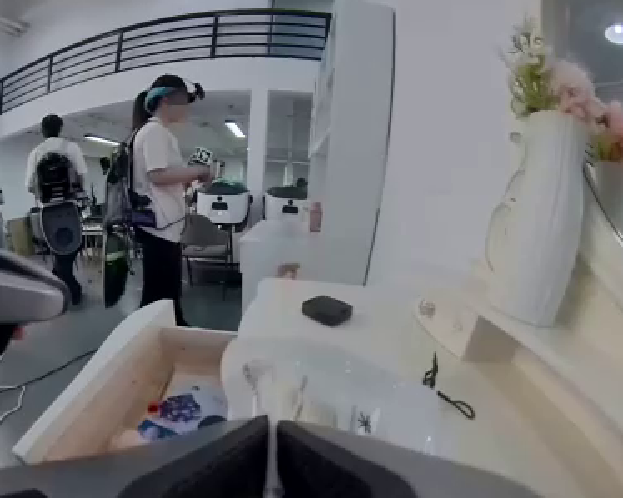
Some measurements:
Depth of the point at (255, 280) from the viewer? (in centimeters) 114.6 cm
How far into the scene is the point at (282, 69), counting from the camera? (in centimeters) 288.4 cm
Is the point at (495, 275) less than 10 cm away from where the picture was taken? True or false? False
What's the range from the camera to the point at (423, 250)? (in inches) 27.4 in
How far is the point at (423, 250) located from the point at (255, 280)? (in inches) 29.4 in
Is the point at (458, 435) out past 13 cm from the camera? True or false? True
